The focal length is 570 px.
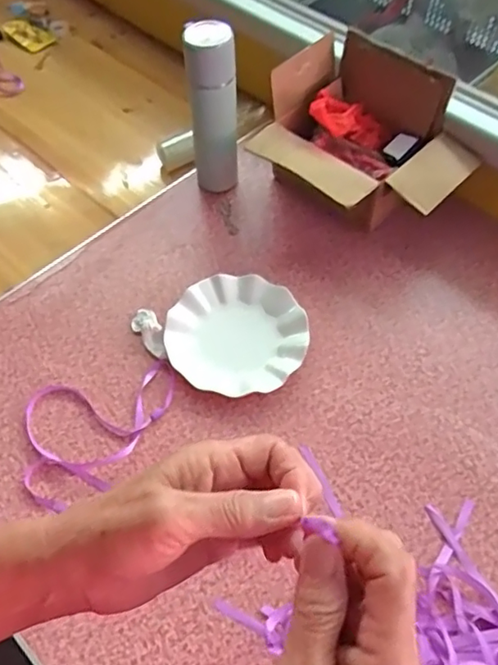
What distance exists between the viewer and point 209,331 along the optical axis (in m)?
0.756

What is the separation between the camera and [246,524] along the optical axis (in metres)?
0.268

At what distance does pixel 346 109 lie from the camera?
2.619 feet

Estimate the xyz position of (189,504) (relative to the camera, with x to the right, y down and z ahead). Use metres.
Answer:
(-0.028, 0.080, 0.263)

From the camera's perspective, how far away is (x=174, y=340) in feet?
2.433

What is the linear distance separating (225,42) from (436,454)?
0.570 m

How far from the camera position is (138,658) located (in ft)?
1.815

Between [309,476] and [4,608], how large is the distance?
0.166 metres

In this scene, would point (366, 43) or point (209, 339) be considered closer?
point (209, 339)

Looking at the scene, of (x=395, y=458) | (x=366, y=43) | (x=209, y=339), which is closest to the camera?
(x=395, y=458)

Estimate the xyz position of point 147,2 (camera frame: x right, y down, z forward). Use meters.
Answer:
(-0.200, -0.651, 1.128)

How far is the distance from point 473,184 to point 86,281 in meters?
0.570

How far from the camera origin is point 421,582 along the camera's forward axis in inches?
23.26

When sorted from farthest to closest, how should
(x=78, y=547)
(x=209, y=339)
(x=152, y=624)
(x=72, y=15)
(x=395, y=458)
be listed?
1. (x=72, y=15)
2. (x=209, y=339)
3. (x=395, y=458)
4. (x=152, y=624)
5. (x=78, y=547)

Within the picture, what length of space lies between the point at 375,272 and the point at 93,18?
0.891 m

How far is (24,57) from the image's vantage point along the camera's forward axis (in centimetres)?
116.4

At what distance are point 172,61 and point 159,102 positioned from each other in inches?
4.65

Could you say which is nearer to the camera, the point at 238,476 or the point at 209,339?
the point at 238,476

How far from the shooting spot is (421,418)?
69.7 centimetres

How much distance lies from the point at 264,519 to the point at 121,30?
1.230 meters

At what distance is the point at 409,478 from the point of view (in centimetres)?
65.6

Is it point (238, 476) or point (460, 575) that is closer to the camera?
point (238, 476)

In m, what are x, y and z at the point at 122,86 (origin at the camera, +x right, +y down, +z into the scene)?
(-0.243, -0.471, 1.094)
